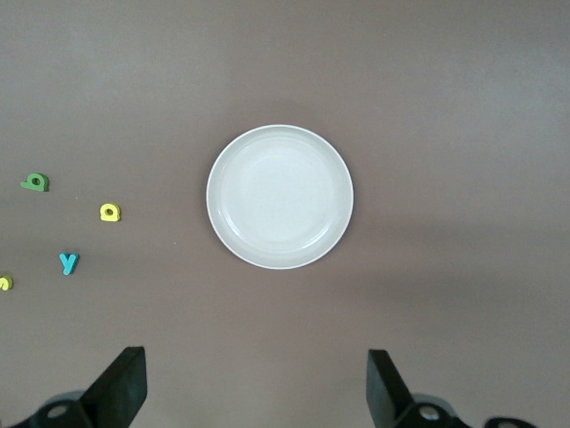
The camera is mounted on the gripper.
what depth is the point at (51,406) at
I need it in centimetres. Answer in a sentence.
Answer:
In camera coordinates, the point at (51,406) has a depth of 10.6 centimetres.
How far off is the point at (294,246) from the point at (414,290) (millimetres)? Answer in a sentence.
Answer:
The real-world distance between the point at (414,290) and the point at (294,246) is approximately 192 millimetres.
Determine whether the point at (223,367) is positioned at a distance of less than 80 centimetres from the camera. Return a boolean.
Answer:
True
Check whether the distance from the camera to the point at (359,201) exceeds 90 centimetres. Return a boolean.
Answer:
False
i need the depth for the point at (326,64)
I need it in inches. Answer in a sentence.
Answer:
The range from the camera to the point at (326,64) is 19.5 inches.
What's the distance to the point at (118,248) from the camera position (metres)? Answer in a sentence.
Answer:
Looking through the camera, the point at (118,248) is about 0.549 metres away.
